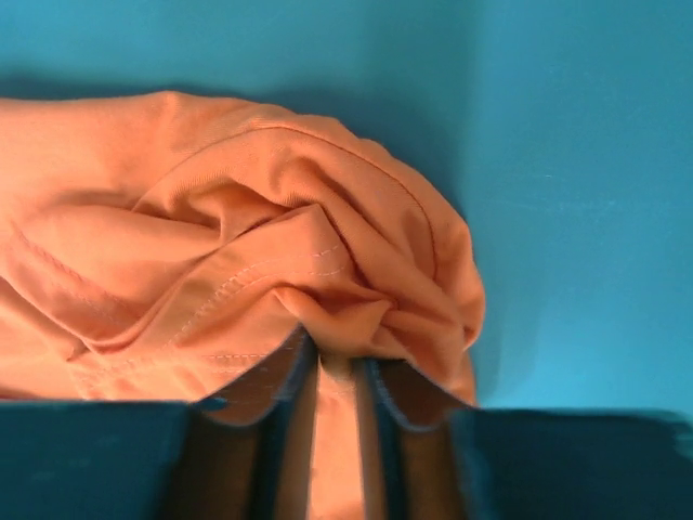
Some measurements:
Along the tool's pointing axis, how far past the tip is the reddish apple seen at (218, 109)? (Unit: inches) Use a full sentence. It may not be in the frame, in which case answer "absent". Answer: absent
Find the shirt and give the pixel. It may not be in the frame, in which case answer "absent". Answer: (250, 250)
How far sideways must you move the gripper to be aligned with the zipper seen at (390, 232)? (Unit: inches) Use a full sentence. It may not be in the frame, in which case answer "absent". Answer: absent
